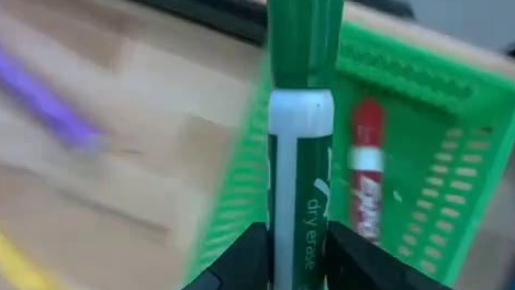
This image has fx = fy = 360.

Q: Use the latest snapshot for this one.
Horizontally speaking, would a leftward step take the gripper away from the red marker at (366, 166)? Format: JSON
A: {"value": true}
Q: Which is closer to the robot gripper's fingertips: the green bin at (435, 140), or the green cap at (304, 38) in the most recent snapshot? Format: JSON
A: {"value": "green cap"}
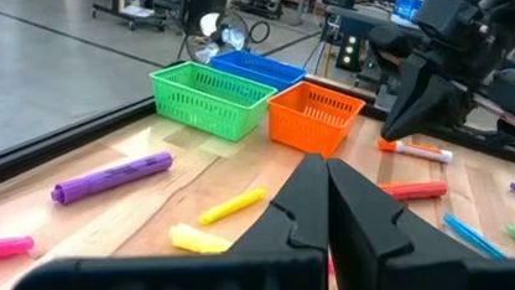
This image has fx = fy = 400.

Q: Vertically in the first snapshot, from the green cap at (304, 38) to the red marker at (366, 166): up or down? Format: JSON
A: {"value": "down"}
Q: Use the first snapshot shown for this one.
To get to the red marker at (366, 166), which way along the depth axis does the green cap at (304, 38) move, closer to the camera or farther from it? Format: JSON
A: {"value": "farther"}
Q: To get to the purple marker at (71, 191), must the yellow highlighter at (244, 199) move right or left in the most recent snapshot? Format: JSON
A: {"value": "left"}
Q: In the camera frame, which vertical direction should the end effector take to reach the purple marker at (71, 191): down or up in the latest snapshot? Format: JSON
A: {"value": "down"}
